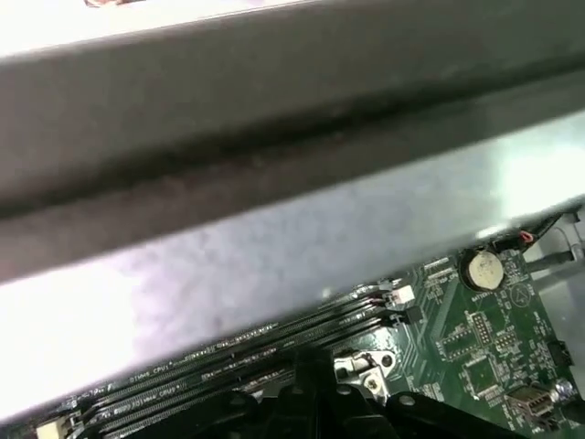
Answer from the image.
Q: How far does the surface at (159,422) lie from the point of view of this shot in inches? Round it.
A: 4
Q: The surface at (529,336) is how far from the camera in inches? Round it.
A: 8
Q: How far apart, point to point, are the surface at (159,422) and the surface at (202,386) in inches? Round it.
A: 3
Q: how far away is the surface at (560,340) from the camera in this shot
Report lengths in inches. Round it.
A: 8
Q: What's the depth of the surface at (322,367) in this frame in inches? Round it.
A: 5
